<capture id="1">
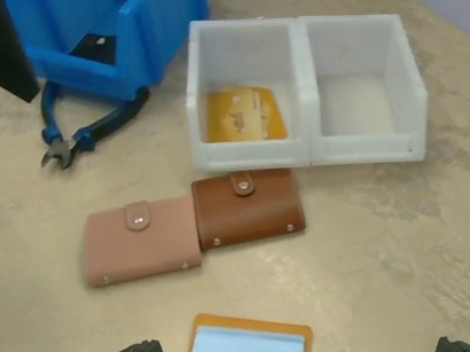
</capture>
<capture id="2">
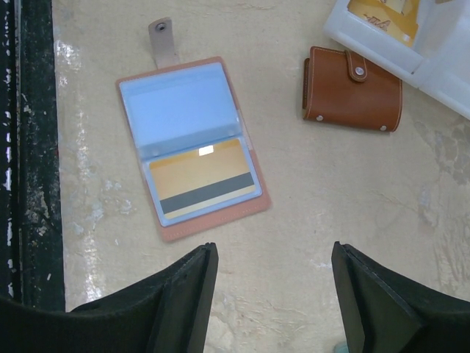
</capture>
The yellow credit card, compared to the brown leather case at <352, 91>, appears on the left side in the image.
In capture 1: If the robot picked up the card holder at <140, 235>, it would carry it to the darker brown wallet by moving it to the right in the frame.
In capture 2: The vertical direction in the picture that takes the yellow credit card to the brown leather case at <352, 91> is up.
